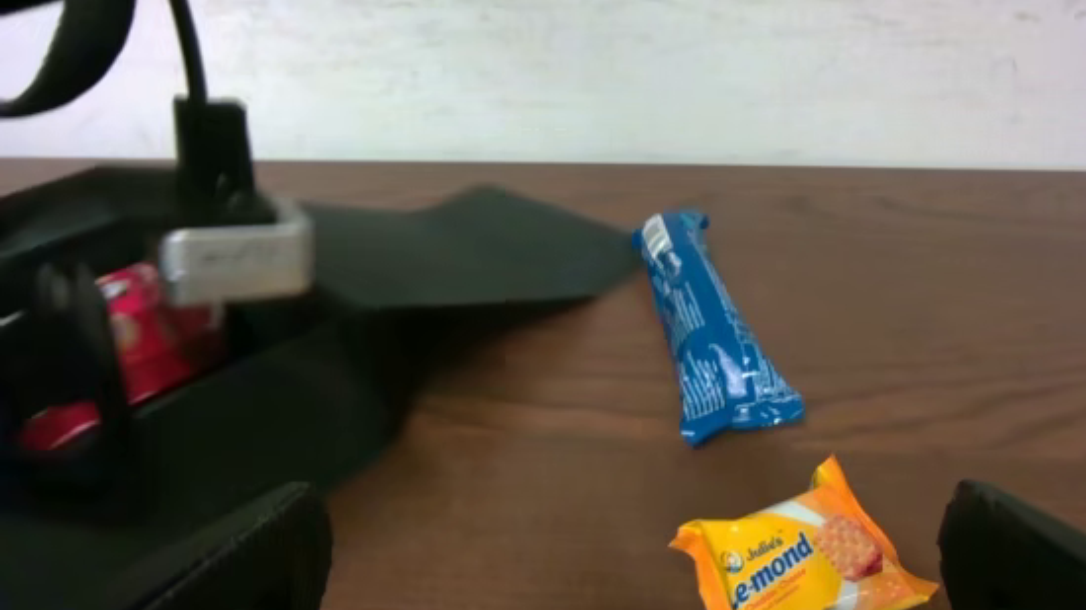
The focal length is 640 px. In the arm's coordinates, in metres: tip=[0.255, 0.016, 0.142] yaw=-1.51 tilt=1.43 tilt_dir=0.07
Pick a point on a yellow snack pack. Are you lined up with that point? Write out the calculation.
Yellow snack pack: pixel (804, 577)
Going straight down, the gripper lands: below the image
Error right in the image ~ 0.058 m
Error up in the image ~ 0.080 m
Image right, in the arm's axes = (cos(yaw), sin(yaw)) = (cos(-1.51), sin(-1.51)) = (0.061, -0.998)
Image up, in the arm's axes = (-sin(yaw), cos(yaw)) = (0.998, 0.061)
Move = error right * image right + error up * image up = 0.058 * (0.061, -0.998) + 0.080 * (0.998, 0.061) = (0.083, -0.053) m
Goal = tip + move = (0.255, 0.016) + (0.083, -0.053) = (0.338, -0.037) m
Distance to move = sqrt(0.083**2 + (-0.053)**2) = 0.098 m
Lined up (within 0.02 m)? 0.098 >= 0.02, so no
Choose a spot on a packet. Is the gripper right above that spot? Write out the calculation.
Packet: pixel (735, 391)
Going straight down, the gripper lands: below the image
Error right in the image ~ 0.044 m
Error up in the image ~ 0.169 m
Image right, in the arm's axes = (cos(yaw), sin(yaw)) = (cos(-1.51), sin(-1.51)) = (0.061, -0.998)
Image up, in the arm's axes = (-sin(yaw), cos(yaw)) = (0.998, 0.061)
Move = error right * image right + error up * image up = 0.044 * (0.061, -0.998) + 0.169 * (0.998, 0.061) = (0.171, -0.034) m
Goal = tip + move = (0.255, 0.016) + (0.171, -0.034) = (0.426, -0.018) m
Distance to move = sqrt(0.171**2 + (-0.034)**2) = 0.174 m
Lined up (within 0.02 m)? 0.174 >= 0.02, so no
